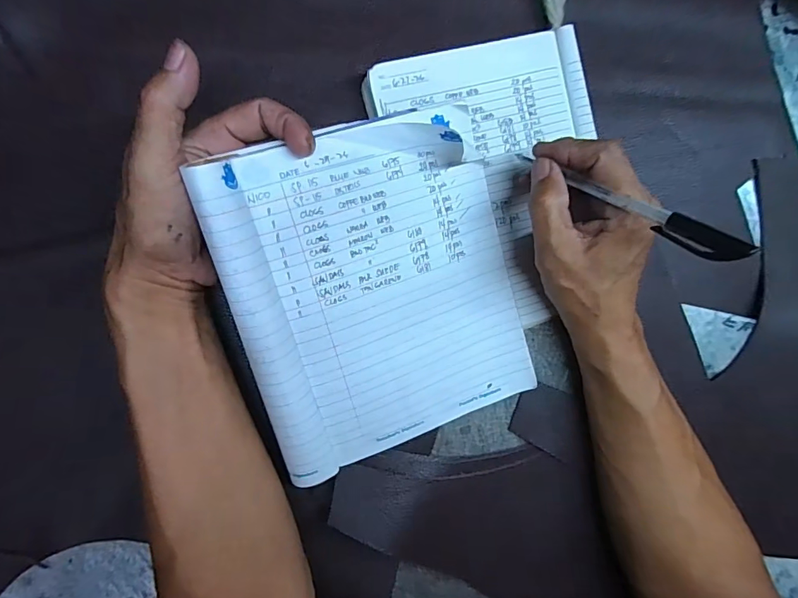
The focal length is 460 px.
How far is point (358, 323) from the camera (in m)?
0.280
